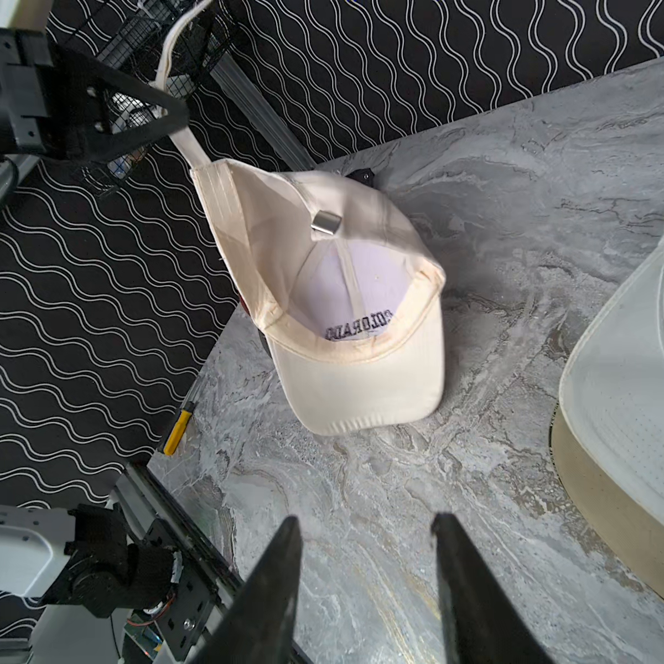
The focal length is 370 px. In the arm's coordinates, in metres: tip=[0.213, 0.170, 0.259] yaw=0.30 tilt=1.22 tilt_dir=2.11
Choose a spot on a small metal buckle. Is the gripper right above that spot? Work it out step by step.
Small metal buckle: at (326, 221)
Where the gripper would land: (572, 610)
Error right in the picture ~ -0.095 m
Error up in the picture ~ 0.267 m
Picture right, in the arm's axes = (cos(yaw), sin(yaw)) = (cos(0.30), sin(0.30)) = (0.955, 0.296)
Picture up, in the arm's axes = (-sin(yaw), cos(yaw)) = (-0.296, 0.955)
Move = error right * picture right + error up * picture up = -0.095 * (0.955, 0.296) + 0.267 * (-0.296, 0.955) = (-0.170, 0.227) m
Target = tip + move = (0.213, 0.170) + (-0.170, 0.227) = (0.043, 0.397) m
Length of the move = sqrt((-0.170)**2 + 0.227**2) = 0.284 m
Lined up (within 0.02 m)? 0.284 >= 0.02, so no
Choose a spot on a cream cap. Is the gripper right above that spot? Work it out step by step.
Cream cap: at (362, 328)
Where the gripper would land: (572, 610)
Error right in the picture ~ -0.120 m
Error up in the picture ~ 0.225 m
Picture right, in the arm's axes = (cos(yaw), sin(yaw)) = (cos(0.30), sin(0.30)) = (0.955, 0.296)
Picture up, in the arm's axes = (-sin(yaw), cos(yaw)) = (-0.296, 0.955)
Move = error right * picture right + error up * picture up = -0.120 * (0.955, 0.296) + 0.225 * (-0.296, 0.955) = (-0.181, 0.179) m
Target = tip + move = (0.213, 0.170) + (-0.181, 0.179) = (0.032, 0.349) m
Length of the move = sqrt((-0.181)**2 + 0.179**2) = 0.255 m
Lined up (within 0.02 m)? 0.255 >= 0.02, so no
